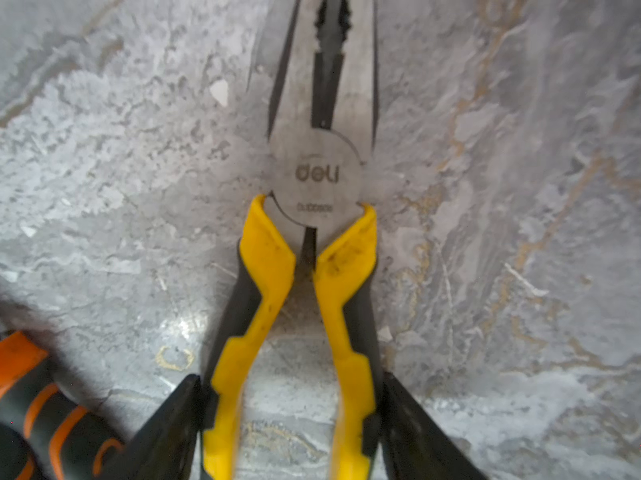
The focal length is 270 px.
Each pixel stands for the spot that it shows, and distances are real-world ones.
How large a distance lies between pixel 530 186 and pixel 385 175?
0.04m

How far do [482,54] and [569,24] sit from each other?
0.02 meters

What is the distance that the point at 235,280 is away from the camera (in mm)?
89

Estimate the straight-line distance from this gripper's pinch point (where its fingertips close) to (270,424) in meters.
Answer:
0.03

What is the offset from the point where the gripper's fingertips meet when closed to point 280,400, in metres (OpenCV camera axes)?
(-0.006, 0.008, 0.009)

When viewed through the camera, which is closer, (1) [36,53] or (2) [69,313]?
(1) [36,53]

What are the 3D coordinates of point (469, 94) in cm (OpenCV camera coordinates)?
(4.0, -3.7, 7.8)

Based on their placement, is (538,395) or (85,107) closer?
(85,107)

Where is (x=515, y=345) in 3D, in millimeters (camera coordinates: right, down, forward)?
(67, 34, 102)

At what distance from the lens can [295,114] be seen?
6.5 centimetres

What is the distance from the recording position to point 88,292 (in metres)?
0.09

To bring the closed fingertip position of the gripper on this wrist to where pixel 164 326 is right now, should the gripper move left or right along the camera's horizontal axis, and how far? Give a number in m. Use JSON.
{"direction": "left", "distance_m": 0.047}

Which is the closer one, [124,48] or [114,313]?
[124,48]

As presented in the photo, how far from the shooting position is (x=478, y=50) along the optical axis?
7.5 centimetres

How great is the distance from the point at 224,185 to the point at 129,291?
0.05 meters

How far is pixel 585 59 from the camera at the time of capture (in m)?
0.08

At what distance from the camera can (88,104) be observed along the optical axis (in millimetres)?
71

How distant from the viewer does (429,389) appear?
0.10 m

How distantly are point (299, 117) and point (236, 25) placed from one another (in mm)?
30

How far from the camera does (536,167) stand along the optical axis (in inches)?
3.35

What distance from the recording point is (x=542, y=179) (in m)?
0.09

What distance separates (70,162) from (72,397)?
3.48 inches

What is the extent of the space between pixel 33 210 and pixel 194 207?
5.4 centimetres

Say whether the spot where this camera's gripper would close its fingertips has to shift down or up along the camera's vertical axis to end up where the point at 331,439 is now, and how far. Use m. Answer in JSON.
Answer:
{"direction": "down", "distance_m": 0.025}

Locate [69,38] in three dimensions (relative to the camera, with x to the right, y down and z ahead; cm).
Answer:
(-6.9, -5.2, 6.6)
